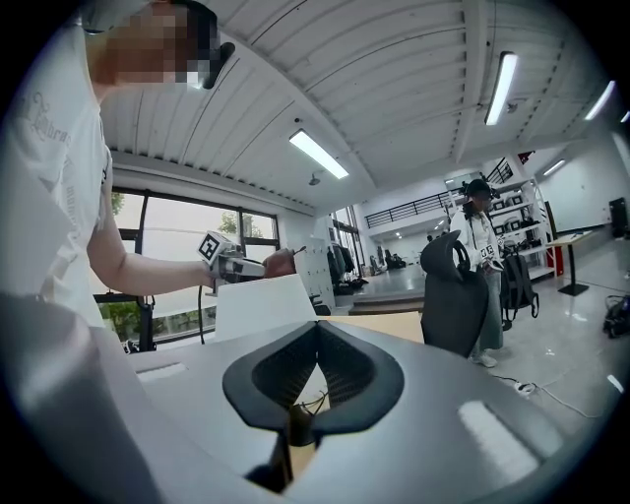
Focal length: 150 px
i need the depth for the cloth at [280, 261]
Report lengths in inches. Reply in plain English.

The estimated depth of the cloth at [280, 261] from the camera is 13.1 inches.

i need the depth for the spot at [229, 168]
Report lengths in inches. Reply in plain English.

The estimated depth of the spot at [229, 168] from the camera is 79.2 inches.

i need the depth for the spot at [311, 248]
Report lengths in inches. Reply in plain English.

The estimated depth of the spot at [311, 248] from the camera is 123.4 inches.

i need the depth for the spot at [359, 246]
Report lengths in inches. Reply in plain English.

The estimated depth of the spot at [359, 246] from the camera is 200.8 inches.

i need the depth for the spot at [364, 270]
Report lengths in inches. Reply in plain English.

The estimated depth of the spot at [364, 270] from the camera is 198.3 inches.

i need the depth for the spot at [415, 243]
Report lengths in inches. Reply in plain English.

The estimated depth of the spot at [415, 243] from the camera is 189.1 inches.

